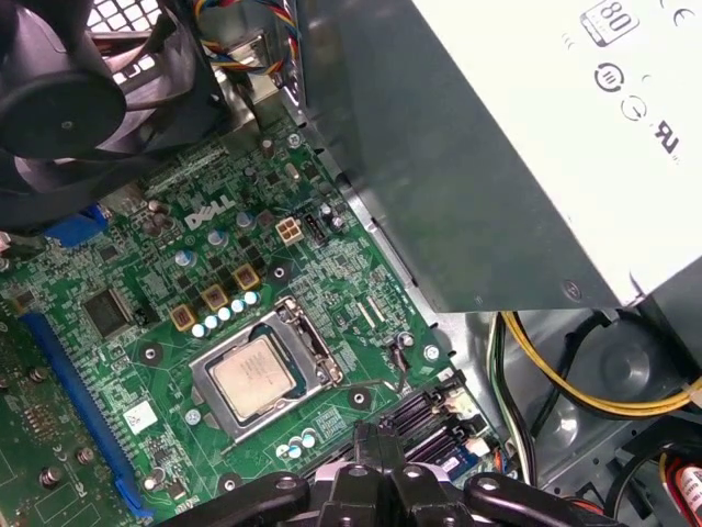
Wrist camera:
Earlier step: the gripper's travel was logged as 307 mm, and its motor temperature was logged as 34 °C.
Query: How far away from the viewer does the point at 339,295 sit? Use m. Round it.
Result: About 0.22 m.
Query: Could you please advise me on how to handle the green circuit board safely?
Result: Please make sure the power is off, ground yourself against static, and avoid pressing on its components.
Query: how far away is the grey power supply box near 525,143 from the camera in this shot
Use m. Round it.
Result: About 0.09 m.
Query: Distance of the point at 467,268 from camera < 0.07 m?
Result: No.
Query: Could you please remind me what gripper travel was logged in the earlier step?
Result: The gripper's travel was logged as 307 mm.
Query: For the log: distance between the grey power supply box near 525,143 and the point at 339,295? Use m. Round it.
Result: About 0.15 m.
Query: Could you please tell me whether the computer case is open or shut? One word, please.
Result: Open
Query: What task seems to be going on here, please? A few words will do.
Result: Desktop computer assembly or disassembly
